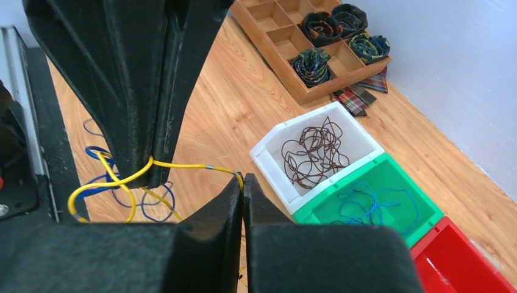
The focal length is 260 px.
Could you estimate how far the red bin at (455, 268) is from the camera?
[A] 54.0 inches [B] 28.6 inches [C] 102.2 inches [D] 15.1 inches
[D] 15.1 inches
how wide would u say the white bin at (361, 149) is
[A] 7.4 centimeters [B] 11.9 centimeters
[B] 11.9 centimeters
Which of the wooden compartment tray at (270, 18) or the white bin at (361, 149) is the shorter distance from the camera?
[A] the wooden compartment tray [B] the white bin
[B] the white bin
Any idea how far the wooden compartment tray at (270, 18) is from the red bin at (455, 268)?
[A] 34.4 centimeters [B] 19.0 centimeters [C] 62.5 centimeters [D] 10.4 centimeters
[C] 62.5 centimeters
